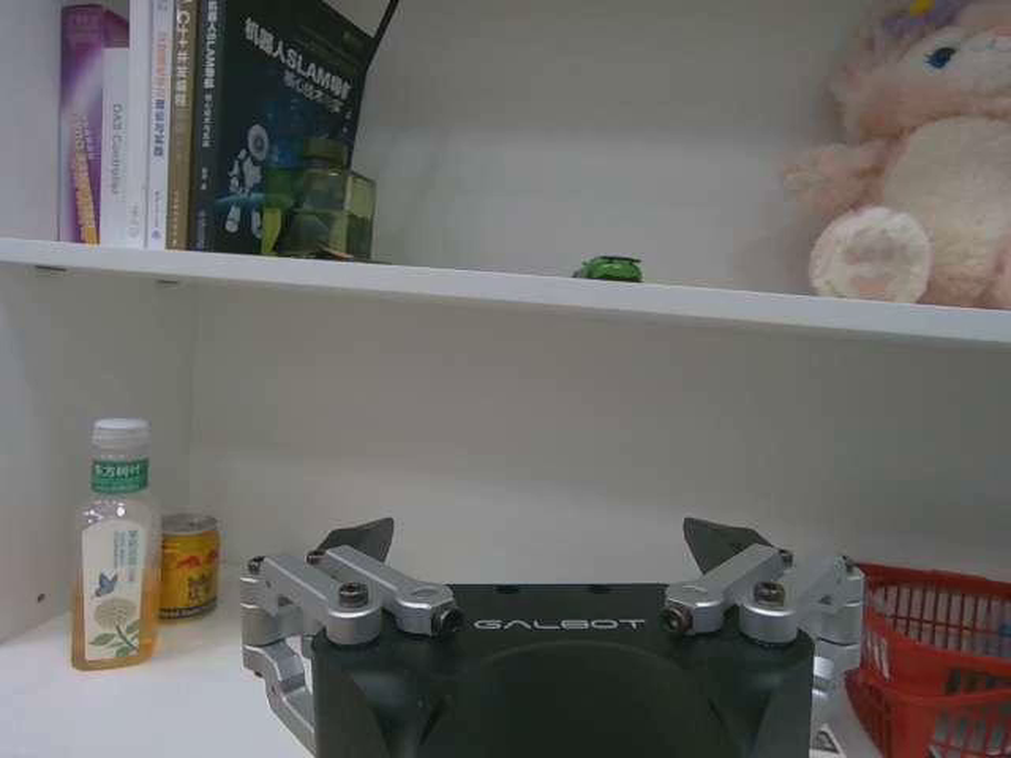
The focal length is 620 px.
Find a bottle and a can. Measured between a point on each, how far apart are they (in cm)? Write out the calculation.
Bottle: pixel (111, 545), depth ~ 49.3 cm
Can: pixel (187, 566), depth ~ 58.9 cm
Gap in the image plane ~ 4.5 cm
Depth gap = 58.9 - 49.3 = 9.6 cm
Distance = sqrt(gap in the image plane**2 + depth gap**2) = sqrt(4.5**2 + 9.6**2) = 10.6 cm
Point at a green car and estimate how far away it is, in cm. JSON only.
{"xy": [608, 269], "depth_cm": 44.3}
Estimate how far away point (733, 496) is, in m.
0.618
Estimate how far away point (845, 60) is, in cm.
54.0
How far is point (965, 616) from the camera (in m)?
0.573
